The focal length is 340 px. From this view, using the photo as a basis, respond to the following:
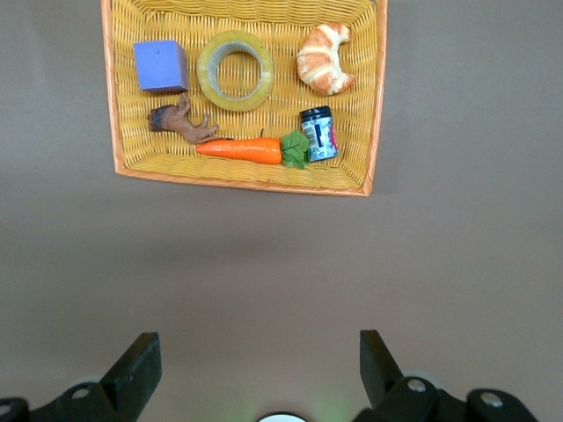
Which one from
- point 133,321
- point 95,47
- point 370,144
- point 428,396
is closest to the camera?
point 428,396

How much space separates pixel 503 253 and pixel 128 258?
2.174 feet

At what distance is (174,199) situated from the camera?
58.8 centimetres

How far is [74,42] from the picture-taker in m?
0.543

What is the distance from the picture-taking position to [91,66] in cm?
54.9

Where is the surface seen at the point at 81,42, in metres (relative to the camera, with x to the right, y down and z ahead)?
(-0.325, -0.273, 0.542)

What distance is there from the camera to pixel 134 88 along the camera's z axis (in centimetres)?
52.0

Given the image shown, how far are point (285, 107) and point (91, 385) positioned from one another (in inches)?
19.72

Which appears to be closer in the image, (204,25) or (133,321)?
(204,25)

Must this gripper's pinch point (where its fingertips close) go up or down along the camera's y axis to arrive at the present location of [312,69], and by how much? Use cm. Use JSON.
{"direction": "up", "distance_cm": 26.8}

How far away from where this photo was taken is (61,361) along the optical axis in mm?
656

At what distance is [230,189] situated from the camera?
580mm

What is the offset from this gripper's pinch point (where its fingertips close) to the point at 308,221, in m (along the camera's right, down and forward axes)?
(0.054, -0.043, 0.424)

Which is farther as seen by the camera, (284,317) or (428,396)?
(284,317)

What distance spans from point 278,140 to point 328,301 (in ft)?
0.987

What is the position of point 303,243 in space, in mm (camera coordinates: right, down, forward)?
(34, 54, 596)

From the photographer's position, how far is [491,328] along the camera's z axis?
617mm

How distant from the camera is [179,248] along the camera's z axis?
1.986ft

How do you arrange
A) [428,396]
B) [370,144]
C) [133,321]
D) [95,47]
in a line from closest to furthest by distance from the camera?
[428,396]
[370,144]
[95,47]
[133,321]

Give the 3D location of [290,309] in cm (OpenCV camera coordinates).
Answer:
(1.3, 17.7, 62.1)

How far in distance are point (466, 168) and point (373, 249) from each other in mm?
203

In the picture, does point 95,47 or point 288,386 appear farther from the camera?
point 288,386

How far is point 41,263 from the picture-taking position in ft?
2.036

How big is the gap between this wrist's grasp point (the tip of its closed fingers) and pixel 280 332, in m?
0.496

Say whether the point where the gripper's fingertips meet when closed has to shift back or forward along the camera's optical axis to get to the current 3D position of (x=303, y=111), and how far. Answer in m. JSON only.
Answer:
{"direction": "forward", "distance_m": 0.354}

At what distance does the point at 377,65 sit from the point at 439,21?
0.139 meters
